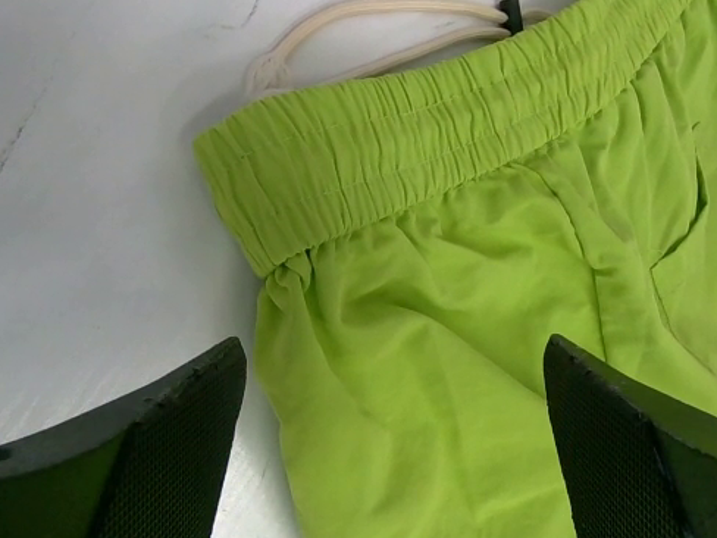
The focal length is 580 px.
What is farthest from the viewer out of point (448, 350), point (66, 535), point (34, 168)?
point (448, 350)

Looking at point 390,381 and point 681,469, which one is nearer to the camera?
point 681,469

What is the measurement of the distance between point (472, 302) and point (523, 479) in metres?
0.086

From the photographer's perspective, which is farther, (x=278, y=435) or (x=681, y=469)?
(x=278, y=435)

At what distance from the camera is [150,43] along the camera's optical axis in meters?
0.188

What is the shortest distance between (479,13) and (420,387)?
0.168 meters

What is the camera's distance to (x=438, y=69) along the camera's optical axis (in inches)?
8.95

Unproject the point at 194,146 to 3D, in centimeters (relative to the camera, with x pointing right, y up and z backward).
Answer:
(-5.2, 3.9, -18.8)

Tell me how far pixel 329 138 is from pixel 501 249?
0.091 metres

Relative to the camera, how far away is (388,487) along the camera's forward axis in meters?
0.215

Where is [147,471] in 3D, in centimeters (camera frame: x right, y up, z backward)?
(-3.4, -3.3, -9.4)

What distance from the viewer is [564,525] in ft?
0.874

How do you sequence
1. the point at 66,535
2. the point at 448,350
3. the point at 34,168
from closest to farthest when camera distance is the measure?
the point at 66,535, the point at 34,168, the point at 448,350

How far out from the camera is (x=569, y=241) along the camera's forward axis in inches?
10.12

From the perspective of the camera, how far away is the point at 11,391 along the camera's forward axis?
0.563 feet

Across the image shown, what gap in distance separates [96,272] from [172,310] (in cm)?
2.6

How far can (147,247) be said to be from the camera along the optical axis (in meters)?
0.190

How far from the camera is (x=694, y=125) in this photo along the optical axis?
348mm

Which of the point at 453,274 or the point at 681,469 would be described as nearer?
the point at 681,469

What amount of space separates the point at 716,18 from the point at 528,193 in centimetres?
22.7

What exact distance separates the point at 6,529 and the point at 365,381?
5.97 inches

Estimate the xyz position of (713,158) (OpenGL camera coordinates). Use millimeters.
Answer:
(236, 74, -365)

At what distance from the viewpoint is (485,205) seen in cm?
23.6
